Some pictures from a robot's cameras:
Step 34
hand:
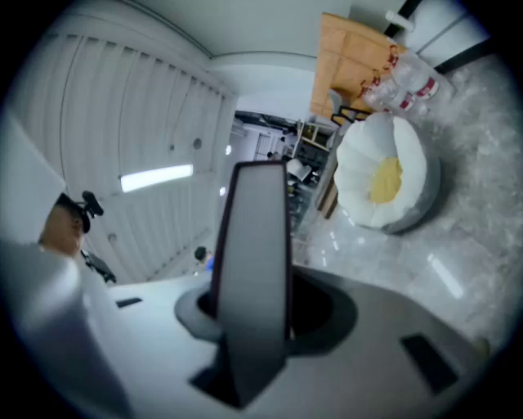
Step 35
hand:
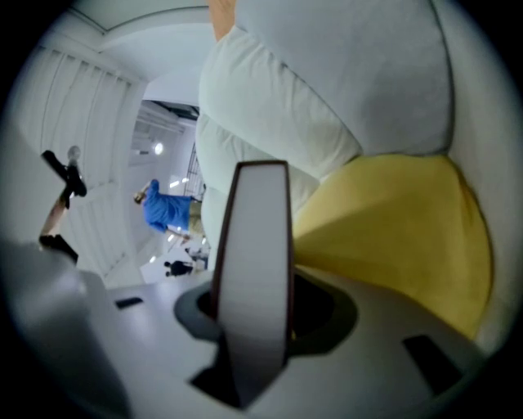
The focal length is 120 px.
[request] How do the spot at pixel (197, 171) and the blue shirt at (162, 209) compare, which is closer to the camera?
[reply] the blue shirt at (162, 209)
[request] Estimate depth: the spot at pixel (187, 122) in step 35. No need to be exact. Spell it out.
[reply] five hundred nine centimetres
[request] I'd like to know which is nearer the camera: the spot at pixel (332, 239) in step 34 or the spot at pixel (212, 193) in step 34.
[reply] the spot at pixel (332, 239) in step 34
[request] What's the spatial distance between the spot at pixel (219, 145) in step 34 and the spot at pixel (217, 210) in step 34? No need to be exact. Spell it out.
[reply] one hundred seventy-four centimetres
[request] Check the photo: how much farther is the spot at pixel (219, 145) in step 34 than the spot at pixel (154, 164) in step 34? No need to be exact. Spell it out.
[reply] one hundred seventeen centimetres
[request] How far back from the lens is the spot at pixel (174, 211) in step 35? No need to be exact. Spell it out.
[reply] one hundred twenty-five centimetres
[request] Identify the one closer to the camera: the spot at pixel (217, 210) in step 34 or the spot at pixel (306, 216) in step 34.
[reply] the spot at pixel (306, 216) in step 34
